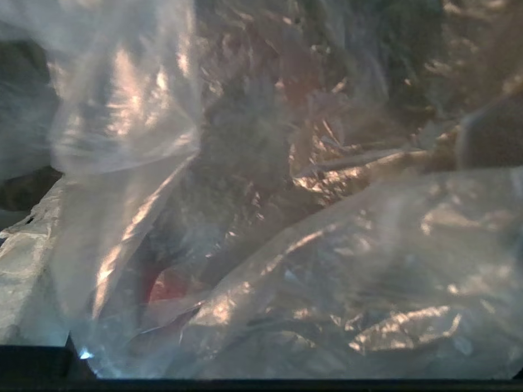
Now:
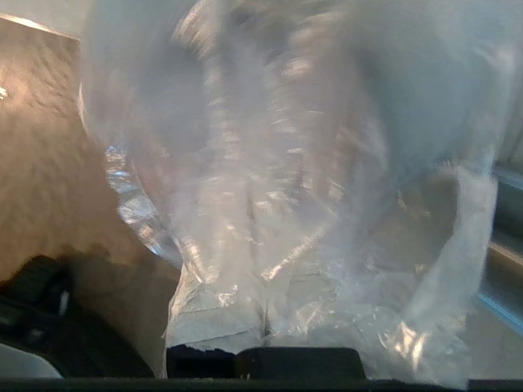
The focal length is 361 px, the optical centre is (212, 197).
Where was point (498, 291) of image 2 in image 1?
out of view
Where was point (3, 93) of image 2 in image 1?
out of view
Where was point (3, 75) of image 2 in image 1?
out of view
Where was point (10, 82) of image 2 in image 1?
out of view
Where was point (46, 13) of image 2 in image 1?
out of view
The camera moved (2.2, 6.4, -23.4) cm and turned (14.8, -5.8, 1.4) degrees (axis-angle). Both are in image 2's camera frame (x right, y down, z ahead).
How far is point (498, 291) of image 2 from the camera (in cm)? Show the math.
Match in image 1: out of view, so can't triangulate
Depth by eye ≈ 46.5 cm
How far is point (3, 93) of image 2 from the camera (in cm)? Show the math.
Match in image 1: out of view, so can't triangulate
Depth by eye ≈ 62.9 cm
